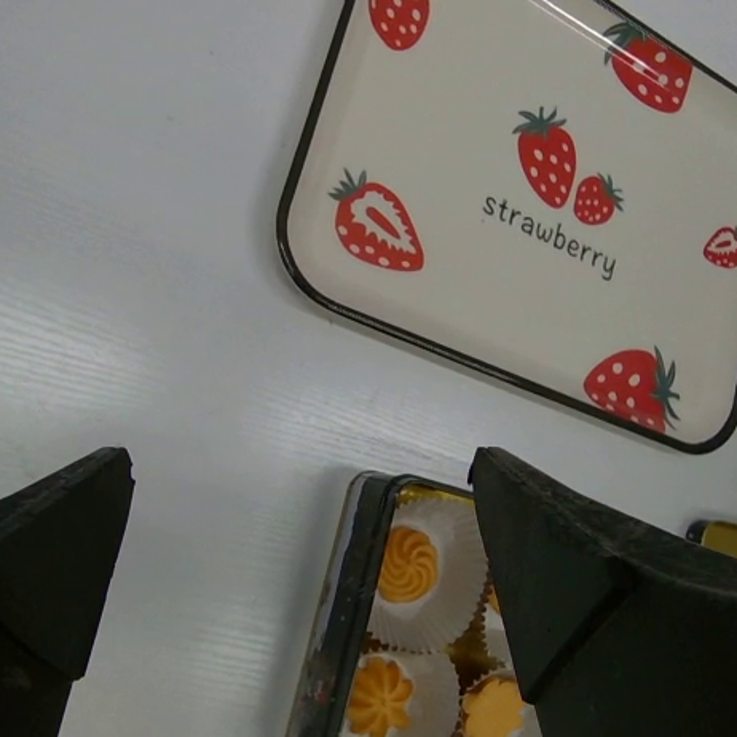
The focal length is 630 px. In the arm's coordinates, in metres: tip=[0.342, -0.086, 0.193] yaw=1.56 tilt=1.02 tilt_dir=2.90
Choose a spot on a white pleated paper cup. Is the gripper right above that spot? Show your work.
White pleated paper cup: pixel (425, 605)
Going straight down, the gripper lands at: (190, 454)
Error right in the image ≈ 0.131 m
Error up in the image ≈ -0.086 m
Image right, in the arm's axes = (cos(yaw), sin(yaw)) = (cos(1.56), sin(1.56)) = (0.011, 1.000)
Image up, in the arm's axes = (-sin(yaw), cos(yaw)) = (-1.000, 0.011)
Move = error right * image right + error up * image up = 0.131 * (0.011, 1.000) + (-0.086) * (-1.000, 0.011) = (0.087, 0.130) m
New position = tip + move = (0.342, -0.086) + (0.087, 0.130) = (0.429, 0.044) m
Length of the move = sqrt(0.087^2 + 0.130^2) = 0.156 m
Lined up (within 0.02 m)? 0.156 >= 0.02, so no
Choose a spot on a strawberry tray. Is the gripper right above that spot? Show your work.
Strawberry tray: pixel (532, 192)
Going straight down, the gripper lands at: (190, 454)
Error right in the image ≈ 0.210 m
Error up in the image ≈ 0.164 m
Image right, in the arm's axes = (cos(yaw), sin(yaw)) = (cos(1.56), sin(1.56)) = (0.011, 1.000)
Image up, in the arm's axes = (-sin(yaw), cos(yaw)) = (-1.000, 0.011)
Move = error right * image right + error up * image up = 0.210 * (0.011, 1.000) + 0.164 * (-1.000, 0.011) = (-0.162, 0.212) m
New position = tip + move = (0.342, -0.086) + (-0.162, 0.212) = (0.180, 0.126) m
Length of the move = sqrt((-0.162)^2 + 0.212^2) = 0.267 m
Lined up (within 0.02 m)? 0.267 >= 0.02, so no
